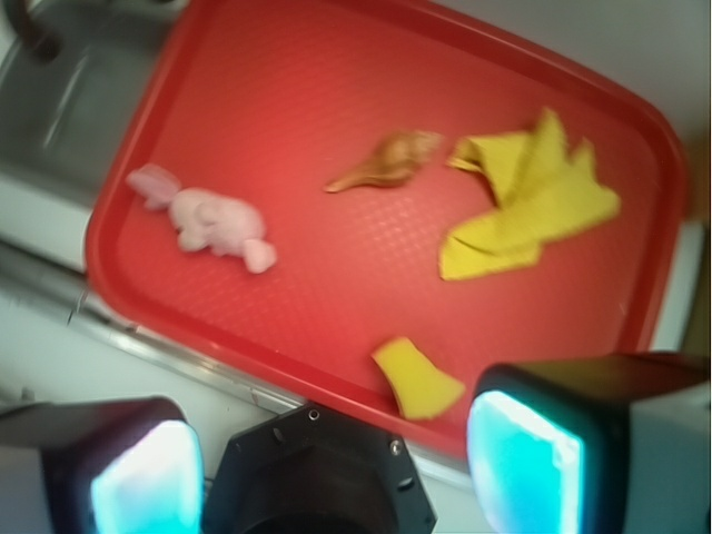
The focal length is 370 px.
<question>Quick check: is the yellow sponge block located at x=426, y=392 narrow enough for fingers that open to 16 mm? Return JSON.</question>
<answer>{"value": false}</answer>
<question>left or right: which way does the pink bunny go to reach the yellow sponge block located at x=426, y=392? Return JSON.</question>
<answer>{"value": "right"}</answer>
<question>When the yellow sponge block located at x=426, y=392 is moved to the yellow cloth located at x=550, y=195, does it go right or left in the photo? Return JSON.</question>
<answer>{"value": "right"}</answer>
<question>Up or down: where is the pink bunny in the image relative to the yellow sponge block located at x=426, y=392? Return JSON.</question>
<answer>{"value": "up"}</answer>
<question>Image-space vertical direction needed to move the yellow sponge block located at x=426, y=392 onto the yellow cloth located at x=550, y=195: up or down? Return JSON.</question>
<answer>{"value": "up"}</answer>
